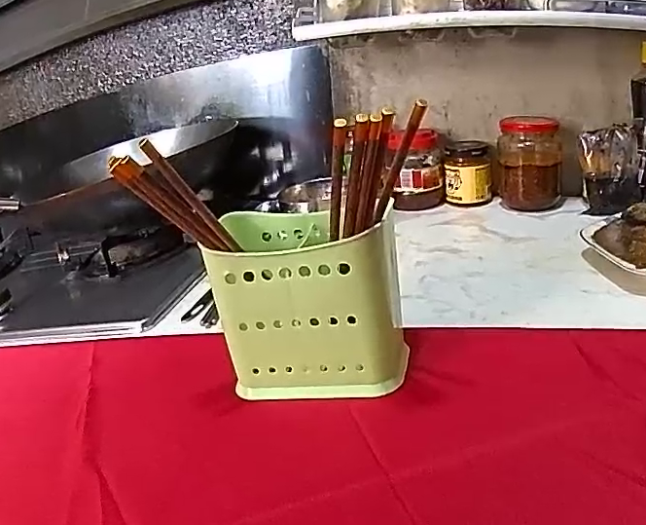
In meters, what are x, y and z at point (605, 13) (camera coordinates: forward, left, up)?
(0.645, -0.318, 0.330)

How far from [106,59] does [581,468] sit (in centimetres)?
101.3

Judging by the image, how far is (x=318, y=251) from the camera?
42.0 cm

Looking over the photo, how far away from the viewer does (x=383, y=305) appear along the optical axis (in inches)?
17.25

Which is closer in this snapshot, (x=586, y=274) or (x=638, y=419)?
(x=638, y=419)

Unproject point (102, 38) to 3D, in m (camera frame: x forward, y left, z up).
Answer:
(0.991, 0.414, 0.419)

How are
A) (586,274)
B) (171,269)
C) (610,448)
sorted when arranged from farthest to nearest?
(171,269) > (586,274) > (610,448)

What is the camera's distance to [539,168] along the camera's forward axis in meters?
0.79

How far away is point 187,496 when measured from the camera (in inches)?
15.30

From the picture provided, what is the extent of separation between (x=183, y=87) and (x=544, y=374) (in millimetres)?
790

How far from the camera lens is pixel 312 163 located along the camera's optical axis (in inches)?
38.25

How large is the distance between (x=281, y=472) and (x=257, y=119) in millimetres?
695

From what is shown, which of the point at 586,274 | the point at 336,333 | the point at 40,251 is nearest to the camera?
the point at 336,333

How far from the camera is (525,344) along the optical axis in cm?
48.7

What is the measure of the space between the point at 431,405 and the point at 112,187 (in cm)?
47.9

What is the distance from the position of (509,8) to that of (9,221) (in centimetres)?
102.1

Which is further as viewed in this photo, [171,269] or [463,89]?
[463,89]

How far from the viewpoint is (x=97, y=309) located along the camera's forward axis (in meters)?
0.72

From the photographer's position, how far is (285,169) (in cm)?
98.9

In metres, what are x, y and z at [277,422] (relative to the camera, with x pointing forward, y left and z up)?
(0.448, 0.036, -0.119)

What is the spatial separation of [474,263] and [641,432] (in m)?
0.34

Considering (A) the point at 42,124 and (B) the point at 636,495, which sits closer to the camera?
(B) the point at 636,495

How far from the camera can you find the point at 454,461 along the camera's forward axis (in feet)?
1.22
